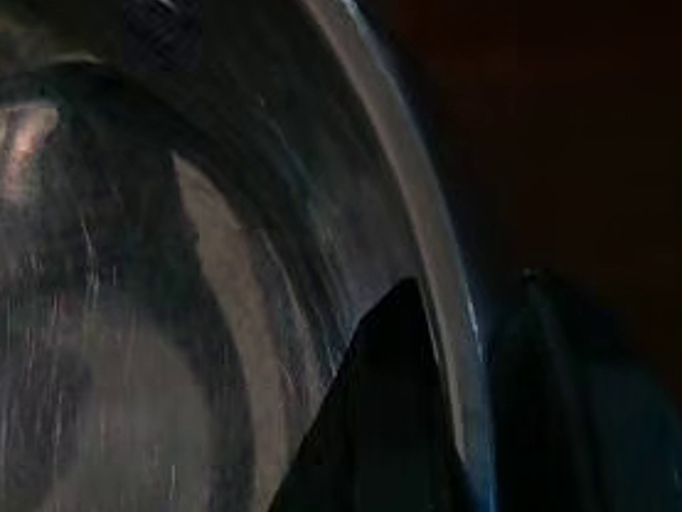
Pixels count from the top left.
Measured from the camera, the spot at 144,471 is 0.130 m away.
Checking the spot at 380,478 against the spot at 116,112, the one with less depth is the spot at 380,478.
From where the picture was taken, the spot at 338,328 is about 0.115 m away.
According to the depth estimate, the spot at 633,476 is 0.071 m from the camera.
